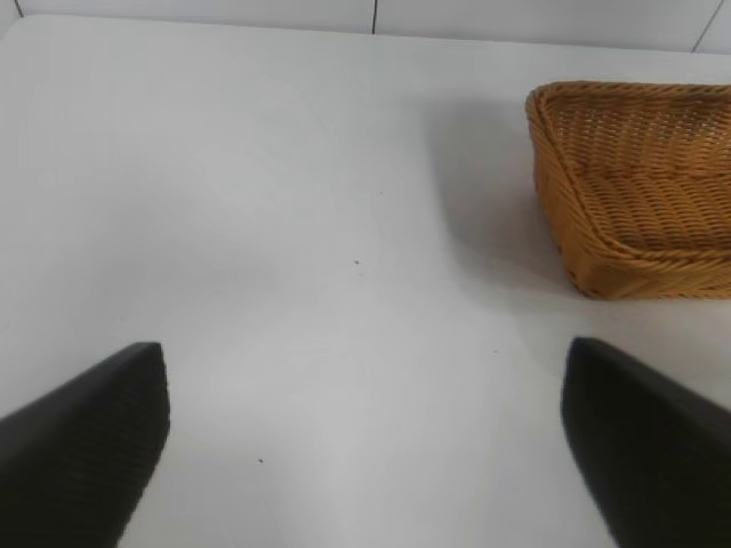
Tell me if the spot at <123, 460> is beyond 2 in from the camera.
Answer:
Yes.
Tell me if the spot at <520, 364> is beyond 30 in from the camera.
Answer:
No.
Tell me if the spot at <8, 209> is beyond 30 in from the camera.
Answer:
No.
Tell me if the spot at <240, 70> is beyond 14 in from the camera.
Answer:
Yes.
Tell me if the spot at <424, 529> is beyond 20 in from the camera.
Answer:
No.
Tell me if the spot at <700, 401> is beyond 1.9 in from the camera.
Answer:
Yes.
